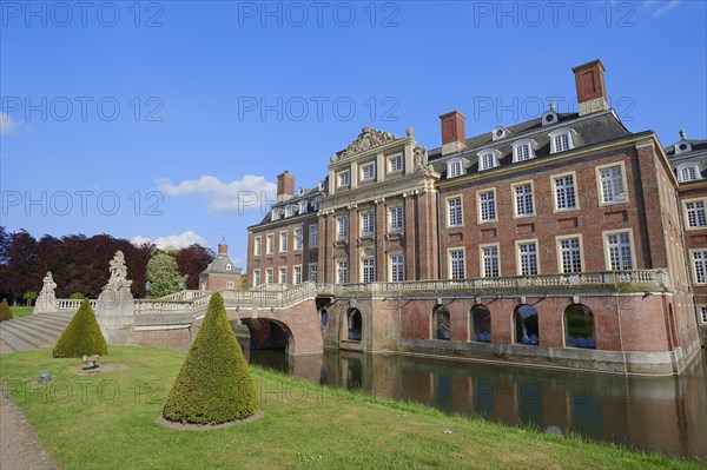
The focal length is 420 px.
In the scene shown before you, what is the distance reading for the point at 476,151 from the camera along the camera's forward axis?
2797 centimetres

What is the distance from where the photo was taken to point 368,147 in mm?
32031

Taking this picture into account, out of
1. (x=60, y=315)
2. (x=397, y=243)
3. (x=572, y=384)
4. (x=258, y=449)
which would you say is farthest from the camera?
(x=397, y=243)

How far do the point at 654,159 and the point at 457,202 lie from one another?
10682 mm

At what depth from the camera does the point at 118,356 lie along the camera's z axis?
14.4 meters

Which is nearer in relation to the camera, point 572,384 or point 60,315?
point 572,384

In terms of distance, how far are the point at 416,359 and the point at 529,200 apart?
11.2 m

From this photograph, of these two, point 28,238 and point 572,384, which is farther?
point 28,238

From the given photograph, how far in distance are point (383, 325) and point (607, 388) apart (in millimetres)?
13324

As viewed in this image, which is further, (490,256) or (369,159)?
(369,159)

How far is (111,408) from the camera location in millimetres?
8484

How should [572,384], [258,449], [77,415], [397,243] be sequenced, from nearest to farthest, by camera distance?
1. [258,449]
2. [77,415]
3. [572,384]
4. [397,243]

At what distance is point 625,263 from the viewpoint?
68.3ft

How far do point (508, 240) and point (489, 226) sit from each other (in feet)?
4.87

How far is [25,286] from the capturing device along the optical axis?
4481 cm

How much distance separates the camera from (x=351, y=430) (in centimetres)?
759

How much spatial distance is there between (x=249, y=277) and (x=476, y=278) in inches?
1116

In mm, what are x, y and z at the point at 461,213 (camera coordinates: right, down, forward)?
(6979, -1373, 27250)

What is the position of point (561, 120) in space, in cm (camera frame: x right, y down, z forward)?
(1247, -686, 2525)

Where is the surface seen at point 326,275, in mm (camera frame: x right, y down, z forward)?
(-2131, 3221, 33844)

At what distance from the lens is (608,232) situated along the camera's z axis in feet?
69.8

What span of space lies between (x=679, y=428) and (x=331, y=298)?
20284 millimetres

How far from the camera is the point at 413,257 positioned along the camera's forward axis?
92.7 feet
